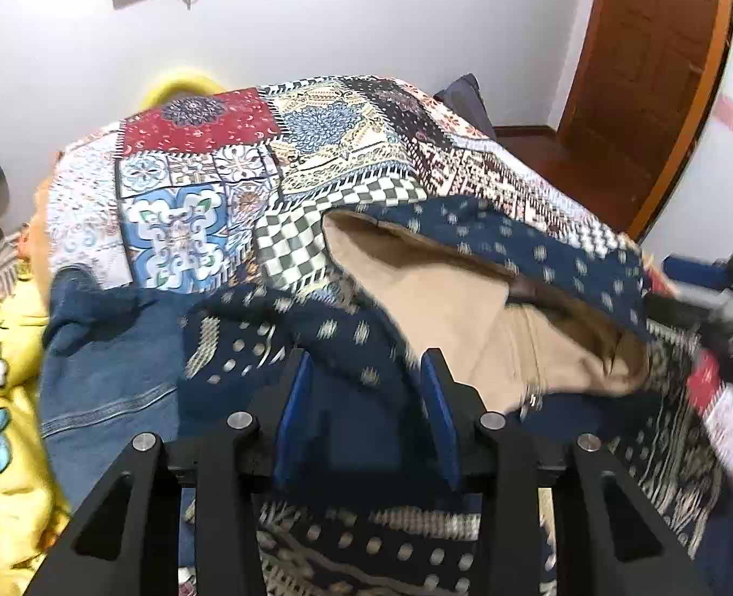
Q: Determine whether the surface at (290, 287) is positioned at a distance of less than 50 cm from the camera. Yes or no?
A: yes
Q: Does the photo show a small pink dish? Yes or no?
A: no
Q: What's the camera depth reading for the surface at (203, 336)? In cm, please.
A: about 23.2 cm
